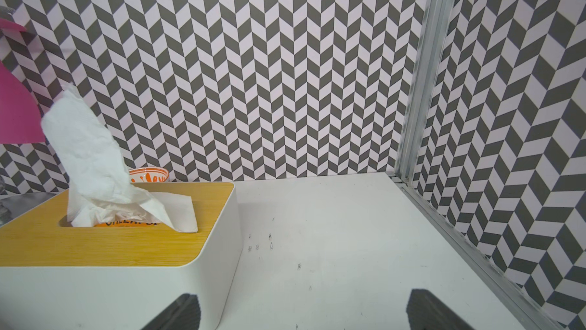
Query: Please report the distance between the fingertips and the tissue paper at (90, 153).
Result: Around 18.2 cm
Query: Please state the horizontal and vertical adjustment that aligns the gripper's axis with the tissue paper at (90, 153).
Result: Left 15.4 cm, up 2.6 cm
